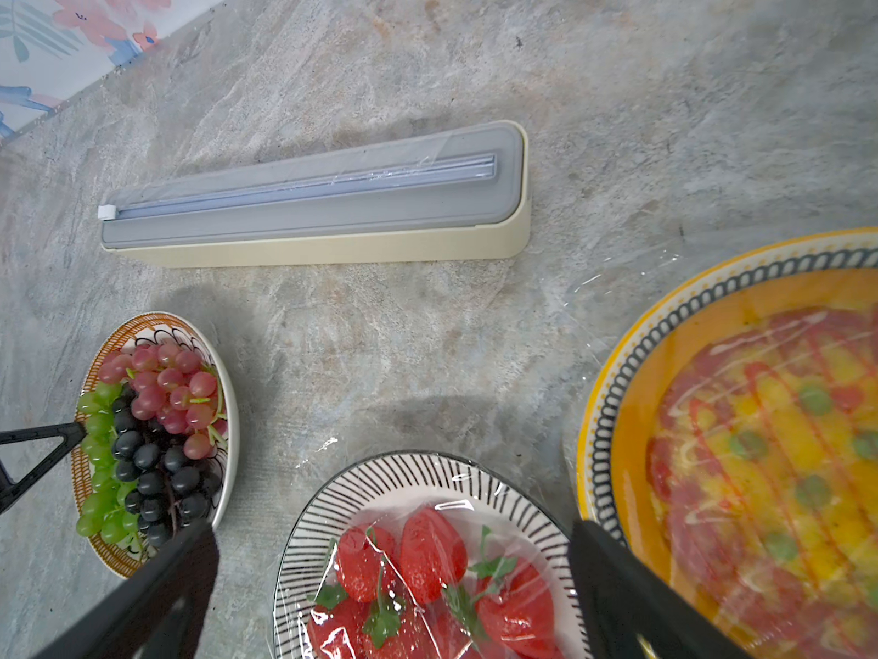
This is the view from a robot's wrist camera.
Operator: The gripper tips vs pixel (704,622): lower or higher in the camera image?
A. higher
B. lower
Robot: A. higher
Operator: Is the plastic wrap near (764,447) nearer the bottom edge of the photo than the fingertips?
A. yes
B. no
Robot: B. no
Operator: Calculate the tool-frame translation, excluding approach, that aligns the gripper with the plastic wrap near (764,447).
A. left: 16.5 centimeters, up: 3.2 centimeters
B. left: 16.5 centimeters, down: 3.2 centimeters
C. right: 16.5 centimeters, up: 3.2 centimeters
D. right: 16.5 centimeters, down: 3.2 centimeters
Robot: D. right: 16.5 centimeters, down: 3.2 centimeters
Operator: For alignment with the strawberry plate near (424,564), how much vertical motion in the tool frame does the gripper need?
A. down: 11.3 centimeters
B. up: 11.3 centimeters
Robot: A. down: 11.3 centimeters
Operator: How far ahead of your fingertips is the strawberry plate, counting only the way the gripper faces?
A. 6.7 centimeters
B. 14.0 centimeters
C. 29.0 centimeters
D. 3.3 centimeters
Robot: A. 6.7 centimeters
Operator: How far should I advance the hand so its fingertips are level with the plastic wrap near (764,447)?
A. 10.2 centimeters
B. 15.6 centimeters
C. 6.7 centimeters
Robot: C. 6.7 centimeters
